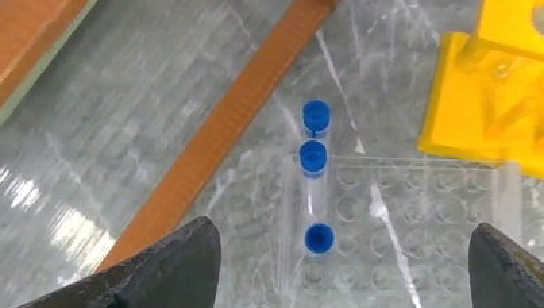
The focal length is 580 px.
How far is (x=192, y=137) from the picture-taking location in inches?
14.11

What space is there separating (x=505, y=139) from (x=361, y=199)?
0.09 metres

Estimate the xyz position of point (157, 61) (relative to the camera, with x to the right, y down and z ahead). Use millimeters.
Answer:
(-68, -56, 370)

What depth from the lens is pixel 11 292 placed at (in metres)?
0.35

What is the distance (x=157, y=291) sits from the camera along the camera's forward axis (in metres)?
0.11

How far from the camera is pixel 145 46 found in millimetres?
372

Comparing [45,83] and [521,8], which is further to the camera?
[45,83]

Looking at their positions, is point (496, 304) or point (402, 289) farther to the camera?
point (402, 289)

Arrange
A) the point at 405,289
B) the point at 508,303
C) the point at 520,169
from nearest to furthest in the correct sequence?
1. the point at 508,303
2. the point at 520,169
3. the point at 405,289

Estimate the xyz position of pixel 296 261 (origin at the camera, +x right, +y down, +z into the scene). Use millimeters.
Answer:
(15, 63, 341)

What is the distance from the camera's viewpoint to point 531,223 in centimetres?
33.7

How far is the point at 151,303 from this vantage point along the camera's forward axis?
0.346 feet

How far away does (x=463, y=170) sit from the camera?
0.34 m

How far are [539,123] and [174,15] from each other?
9.21 inches

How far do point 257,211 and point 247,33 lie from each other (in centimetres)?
11.0

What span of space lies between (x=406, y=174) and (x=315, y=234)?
10.8 centimetres

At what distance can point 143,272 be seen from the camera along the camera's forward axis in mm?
109

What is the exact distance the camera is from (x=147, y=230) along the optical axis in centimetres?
32.7

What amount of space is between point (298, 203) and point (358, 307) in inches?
2.75

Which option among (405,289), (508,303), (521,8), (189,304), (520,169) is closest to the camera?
(508,303)

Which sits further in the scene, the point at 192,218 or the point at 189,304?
the point at 192,218

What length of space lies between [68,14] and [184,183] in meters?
0.14

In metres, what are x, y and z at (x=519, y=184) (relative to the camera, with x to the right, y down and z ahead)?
(0.141, 0.017, 0.317)
